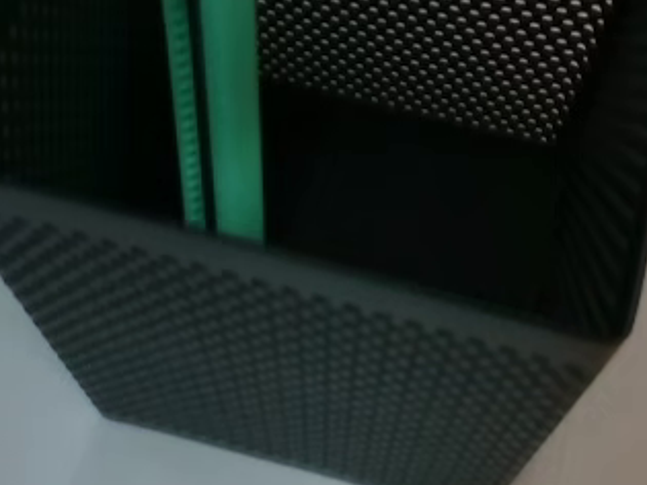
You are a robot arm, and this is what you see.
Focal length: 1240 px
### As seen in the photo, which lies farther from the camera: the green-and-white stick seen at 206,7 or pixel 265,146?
pixel 265,146

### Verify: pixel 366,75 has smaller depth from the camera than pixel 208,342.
no

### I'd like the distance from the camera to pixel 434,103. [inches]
~9.0 inches

